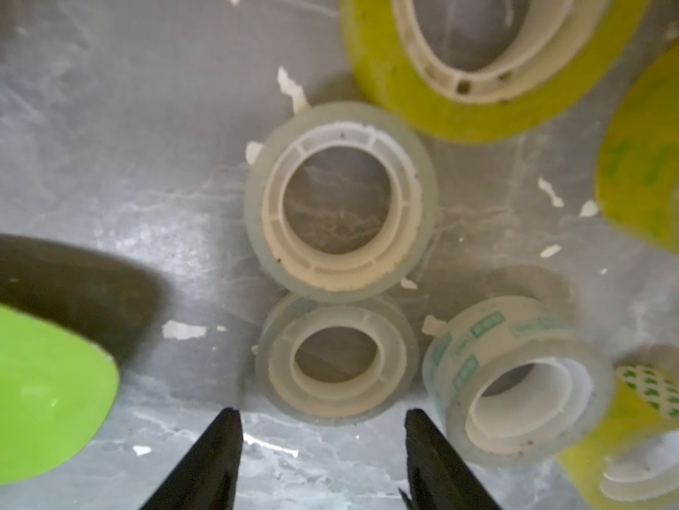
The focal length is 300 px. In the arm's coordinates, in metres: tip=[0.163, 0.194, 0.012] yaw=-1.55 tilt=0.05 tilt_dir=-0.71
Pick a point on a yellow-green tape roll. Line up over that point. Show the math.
Yellow-green tape roll: pixel (646, 138)
Going straight down, the gripper lands at: (319, 415)
Error right in the picture ≈ 0.072 m
Error up in the picture ≈ 0.081 m
Picture right, in the arm's axes = (cos(yaw), sin(yaw)) = (cos(-1.55), sin(-1.55)) = (0.021, -1.000)
Picture up, in the arm's axes = (-sin(yaw), cos(yaw)) = (1.000, 0.021)
Move = error right × picture right + error up × picture up = 0.072 × (0.021, -1.000) + 0.081 × (1.000, 0.021) = (0.083, -0.070) m
Target = tip + move = (0.163, 0.194) + (0.083, -0.070) = (0.246, 0.124) m
Length of the move = √(0.083² + (-0.070)²) = 0.109 m
Lined up before the move (within 0.02 m)? 0.109 ≥ 0.02, so no
